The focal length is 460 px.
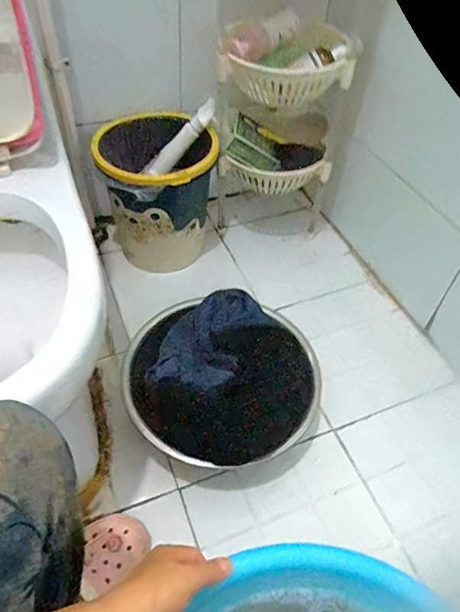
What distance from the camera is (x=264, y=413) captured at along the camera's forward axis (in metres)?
0.73

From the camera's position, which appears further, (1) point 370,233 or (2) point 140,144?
(1) point 370,233

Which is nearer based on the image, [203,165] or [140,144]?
[203,165]

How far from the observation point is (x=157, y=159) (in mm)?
1021

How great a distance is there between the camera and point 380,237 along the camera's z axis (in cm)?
122.5

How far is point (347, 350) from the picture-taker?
3.242 ft

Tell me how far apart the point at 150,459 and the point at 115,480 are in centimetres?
6.4

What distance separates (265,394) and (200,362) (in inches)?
4.54

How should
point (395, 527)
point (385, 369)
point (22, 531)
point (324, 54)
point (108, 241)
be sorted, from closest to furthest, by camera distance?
point (22, 531), point (395, 527), point (324, 54), point (385, 369), point (108, 241)

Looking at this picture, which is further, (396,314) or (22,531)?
(396,314)

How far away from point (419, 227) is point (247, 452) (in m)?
0.80

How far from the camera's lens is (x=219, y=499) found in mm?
766

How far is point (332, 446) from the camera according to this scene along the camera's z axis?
32.58 inches

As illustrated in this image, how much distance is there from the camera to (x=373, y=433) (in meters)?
0.86

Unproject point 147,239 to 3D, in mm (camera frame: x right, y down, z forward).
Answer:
(-179, -144, 998)

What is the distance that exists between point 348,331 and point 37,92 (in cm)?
74.7

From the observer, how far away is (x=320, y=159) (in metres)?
1.01

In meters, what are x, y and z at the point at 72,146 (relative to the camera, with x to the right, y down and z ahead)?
(-0.335, -0.342, 0.988)

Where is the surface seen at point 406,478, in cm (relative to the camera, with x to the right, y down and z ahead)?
(30.8, 30.0, 80.5)

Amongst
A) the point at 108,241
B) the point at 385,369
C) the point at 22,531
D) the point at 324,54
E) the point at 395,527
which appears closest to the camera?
the point at 22,531

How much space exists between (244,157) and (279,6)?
30.1 centimetres

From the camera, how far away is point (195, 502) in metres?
0.76

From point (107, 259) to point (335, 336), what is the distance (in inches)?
21.71
